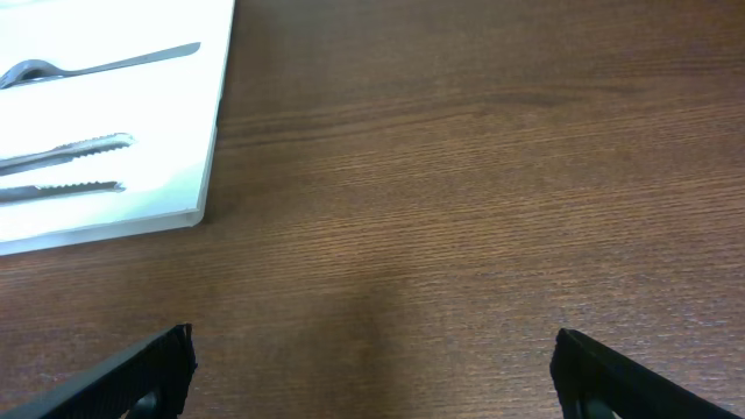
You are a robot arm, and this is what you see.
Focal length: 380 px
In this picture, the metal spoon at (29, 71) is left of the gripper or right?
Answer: left
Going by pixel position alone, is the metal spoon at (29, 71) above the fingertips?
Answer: yes
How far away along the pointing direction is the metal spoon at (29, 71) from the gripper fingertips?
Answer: 0.291 m
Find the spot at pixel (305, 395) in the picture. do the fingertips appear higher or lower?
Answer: higher
